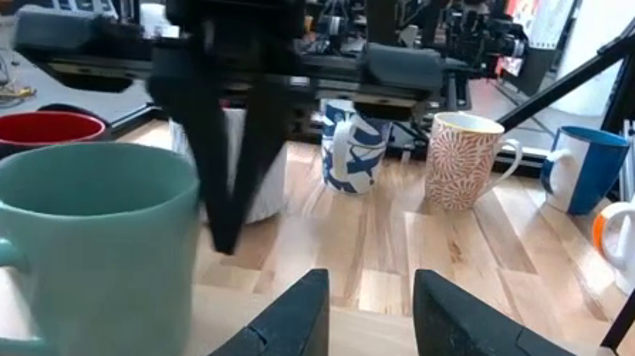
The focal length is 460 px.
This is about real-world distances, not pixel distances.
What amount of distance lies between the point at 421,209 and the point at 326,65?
38.9cm

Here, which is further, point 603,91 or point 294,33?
point 603,91

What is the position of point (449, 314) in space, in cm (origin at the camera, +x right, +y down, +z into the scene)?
(2.3, 2.4, 7.8)

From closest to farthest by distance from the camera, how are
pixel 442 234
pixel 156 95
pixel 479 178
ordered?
pixel 156 95 < pixel 442 234 < pixel 479 178

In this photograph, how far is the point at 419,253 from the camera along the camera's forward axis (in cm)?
46.4

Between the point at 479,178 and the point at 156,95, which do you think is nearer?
the point at 156,95

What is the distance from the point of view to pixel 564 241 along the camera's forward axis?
0.523 metres

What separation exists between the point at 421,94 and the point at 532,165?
1.937 ft

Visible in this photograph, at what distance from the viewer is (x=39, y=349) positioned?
0.177 meters

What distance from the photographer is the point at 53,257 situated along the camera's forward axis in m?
0.162

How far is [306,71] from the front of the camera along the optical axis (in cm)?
21.2

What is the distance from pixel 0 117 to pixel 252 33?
27.9 cm

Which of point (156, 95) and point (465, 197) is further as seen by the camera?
point (465, 197)

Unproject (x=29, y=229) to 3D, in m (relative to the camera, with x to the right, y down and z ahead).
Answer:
(-0.097, 0.017, 0.156)

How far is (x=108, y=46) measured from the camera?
0.205m

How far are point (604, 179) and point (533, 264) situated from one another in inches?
8.04

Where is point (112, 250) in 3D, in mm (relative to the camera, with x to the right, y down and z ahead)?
(-74, 26, 167)

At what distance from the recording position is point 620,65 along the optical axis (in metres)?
0.678

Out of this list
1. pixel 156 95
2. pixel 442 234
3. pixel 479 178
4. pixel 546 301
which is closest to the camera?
pixel 156 95

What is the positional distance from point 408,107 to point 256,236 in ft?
0.898

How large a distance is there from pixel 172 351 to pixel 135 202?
0.075m

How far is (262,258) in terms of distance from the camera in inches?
16.73

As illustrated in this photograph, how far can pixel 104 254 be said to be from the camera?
0.166 meters
